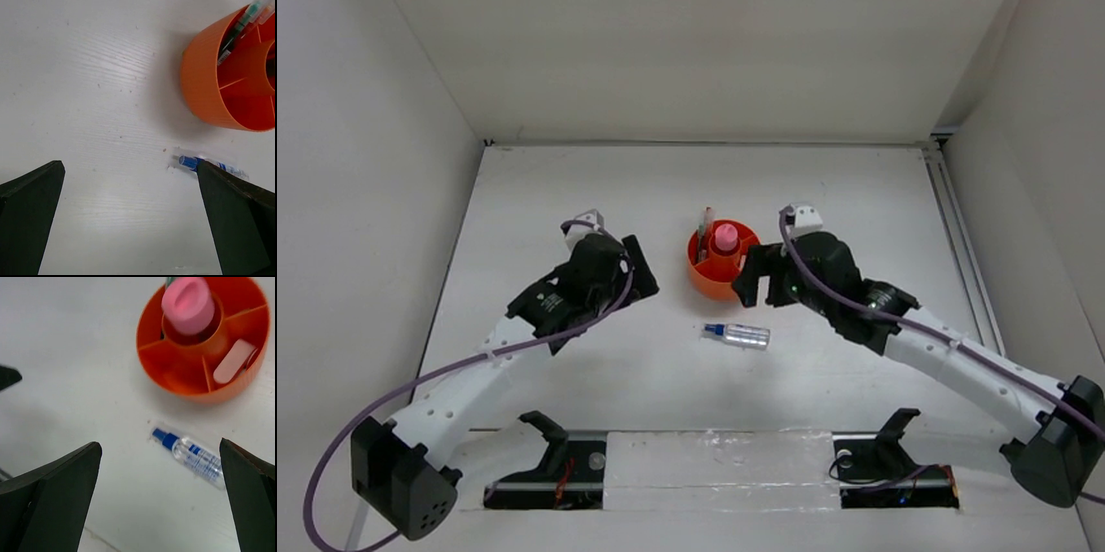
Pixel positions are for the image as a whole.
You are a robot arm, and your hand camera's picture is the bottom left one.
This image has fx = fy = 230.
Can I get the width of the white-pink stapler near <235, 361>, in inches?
1
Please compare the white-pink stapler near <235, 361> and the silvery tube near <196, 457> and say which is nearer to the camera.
white-pink stapler
